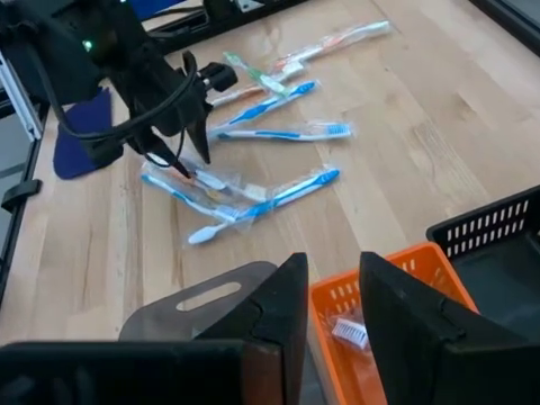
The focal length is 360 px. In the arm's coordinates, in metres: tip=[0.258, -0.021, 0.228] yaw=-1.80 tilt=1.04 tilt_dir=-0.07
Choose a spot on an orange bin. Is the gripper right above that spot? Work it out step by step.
Orange bin: at (358, 376)
Where the gripper would land: (384, 398)
Error right in the image ~ -0.018 m
Error up in the image ~ 0.016 m
Image right, in the arm's axes = (cos(yaw), sin(yaw)) = (cos(-1.80), sin(-1.80)) = (-0.227, -0.974)
Image up, in the arm's axes = (-sin(yaw), cos(yaw)) = (0.974, -0.227)
Move = error right * image right + error up * image up = -0.018 * (-0.227, -0.974) + 0.016 * (0.974, -0.227) = (0.020, 0.014) m
New position = tip + move = (0.258, -0.021) + (0.020, 0.014) = (0.278, -0.007) m
Distance to move = sqrt(0.020**2 + 0.014**2) = 0.024 m
Lined up (within 0.02 m)? 0.024 >= 0.02, so no
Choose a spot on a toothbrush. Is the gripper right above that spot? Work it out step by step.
Toothbrush: at (349, 330)
Where the gripper would land: (384, 398)
Error right in the image ~ -0.019 m
Error up in the image ~ 0.045 m
Image right, in the arm's axes = (cos(yaw), sin(yaw)) = (cos(-1.80), sin(-1.80)) = (-0.227, -0.974)
Image up, in the arm's axes = (-sin(yaw), cos(yaw)) = (0.974, -0.227)
Move = error right * image right + error up * image up = -0.019 * (-0.227, -0.974) + 0.045 * (0.974, -0.227) = (0.048, 0.008) m
New position = tip + move = (0.258, -0.021) + (0.048, 0.008) = (0.306, -0.013) m
Distance to move = sqrt(0.048**2 + 0.008**2) = 0.049 m
Lined up (within 0.02 m)? 0.049 >= 0.02, so no
